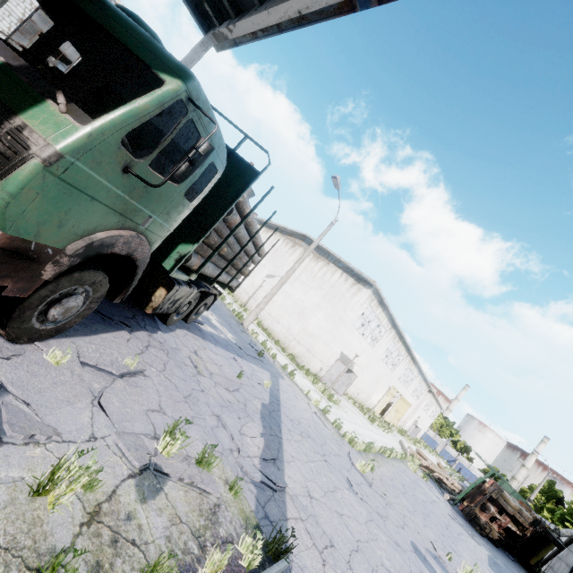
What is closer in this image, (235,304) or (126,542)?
(126,542)

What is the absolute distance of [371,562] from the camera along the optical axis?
5234 millimetres

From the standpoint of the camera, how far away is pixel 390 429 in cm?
2798

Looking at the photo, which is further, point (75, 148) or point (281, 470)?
point (281, 470)

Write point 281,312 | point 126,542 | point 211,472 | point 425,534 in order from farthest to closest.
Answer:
point 281,312 → point 425,534 → point 211,472 → point 126,542

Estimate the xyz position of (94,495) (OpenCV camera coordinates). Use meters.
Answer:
(-1.79, 1.94, 2.66)

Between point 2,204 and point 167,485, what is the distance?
3.28 m

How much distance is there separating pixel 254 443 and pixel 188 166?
17.2ft

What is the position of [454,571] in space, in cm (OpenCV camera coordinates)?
(475, 806, 810)

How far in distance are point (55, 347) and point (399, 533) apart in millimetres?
9083

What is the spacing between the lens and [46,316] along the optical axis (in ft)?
11.6

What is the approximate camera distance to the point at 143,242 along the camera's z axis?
3.88 metres

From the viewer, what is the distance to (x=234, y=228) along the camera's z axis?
5918mm

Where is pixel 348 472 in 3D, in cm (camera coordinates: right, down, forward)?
(189, 564, 870)

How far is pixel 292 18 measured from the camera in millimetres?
7078

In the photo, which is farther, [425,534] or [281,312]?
[281,312]

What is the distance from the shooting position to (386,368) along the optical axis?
2969cm

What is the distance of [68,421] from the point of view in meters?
3.13

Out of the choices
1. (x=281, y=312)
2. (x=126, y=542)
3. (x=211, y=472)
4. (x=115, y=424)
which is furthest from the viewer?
(x=281, y=312)

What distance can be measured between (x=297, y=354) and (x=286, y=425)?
1299 cm

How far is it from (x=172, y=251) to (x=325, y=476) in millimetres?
6429

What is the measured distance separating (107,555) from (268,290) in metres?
23.6

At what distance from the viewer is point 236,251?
26.2 ft
